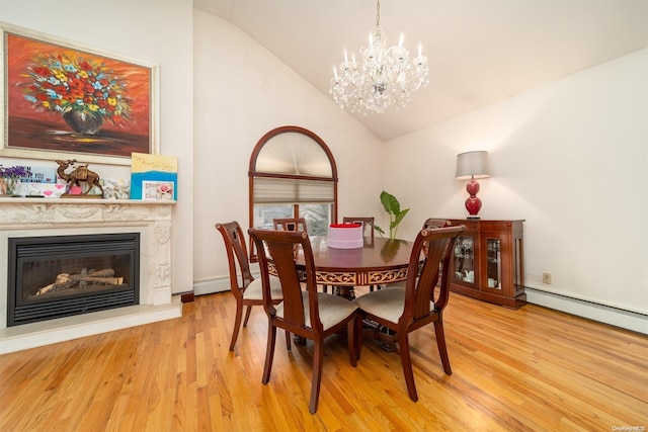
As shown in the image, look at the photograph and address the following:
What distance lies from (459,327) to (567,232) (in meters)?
1.54

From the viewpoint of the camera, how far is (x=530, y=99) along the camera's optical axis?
2.68 meters

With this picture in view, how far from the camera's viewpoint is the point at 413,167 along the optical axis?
4.09 m

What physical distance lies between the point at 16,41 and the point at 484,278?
5037 millimetres

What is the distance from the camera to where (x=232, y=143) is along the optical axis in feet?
10.8

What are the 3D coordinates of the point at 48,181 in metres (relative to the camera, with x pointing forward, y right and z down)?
(2.16, -2.47, -0.31)

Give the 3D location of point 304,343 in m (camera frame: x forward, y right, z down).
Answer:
(1.92, -0.16, 1.01)

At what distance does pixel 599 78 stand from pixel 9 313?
5521 millimetres

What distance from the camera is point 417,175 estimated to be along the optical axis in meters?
4.02

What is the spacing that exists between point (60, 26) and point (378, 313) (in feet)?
12.1

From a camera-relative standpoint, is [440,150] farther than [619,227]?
Yes

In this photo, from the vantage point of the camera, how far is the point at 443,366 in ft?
5.07

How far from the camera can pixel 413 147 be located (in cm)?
408

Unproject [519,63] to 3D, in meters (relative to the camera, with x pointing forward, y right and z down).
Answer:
(2.45, 1.99, -1.55)

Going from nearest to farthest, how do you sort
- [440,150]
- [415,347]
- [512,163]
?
[415,347] < [512,163] < [440,150]

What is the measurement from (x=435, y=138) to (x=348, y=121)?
58.5 inches

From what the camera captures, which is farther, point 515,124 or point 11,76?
point 515,124

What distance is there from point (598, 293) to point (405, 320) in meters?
2.33

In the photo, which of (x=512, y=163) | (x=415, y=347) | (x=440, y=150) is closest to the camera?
(x=415, y=347)

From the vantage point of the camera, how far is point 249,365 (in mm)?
1635

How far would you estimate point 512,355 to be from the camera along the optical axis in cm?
172

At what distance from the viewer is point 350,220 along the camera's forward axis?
3.19 meters

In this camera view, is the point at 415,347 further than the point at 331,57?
No
